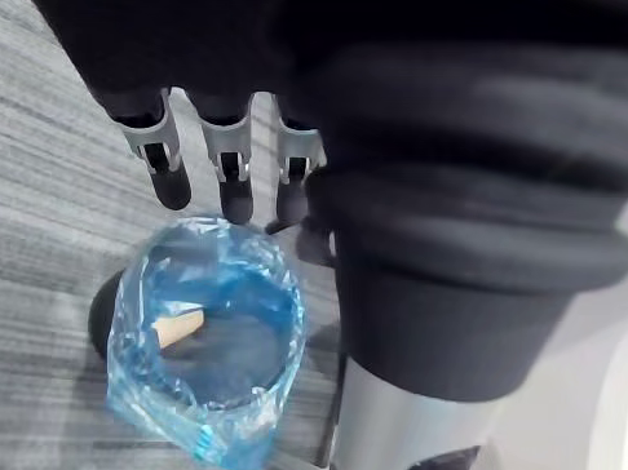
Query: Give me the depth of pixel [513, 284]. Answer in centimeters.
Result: Close to 5.6 cm.
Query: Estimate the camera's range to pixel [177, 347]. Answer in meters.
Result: That's 0.551 m.
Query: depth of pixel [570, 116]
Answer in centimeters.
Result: 4.8 cm.
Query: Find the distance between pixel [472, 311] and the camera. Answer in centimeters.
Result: Pixel [472, 311] sits about 5.9 cm away.
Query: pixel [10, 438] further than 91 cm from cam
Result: No
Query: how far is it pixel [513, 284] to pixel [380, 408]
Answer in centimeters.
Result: ~3.2 cm
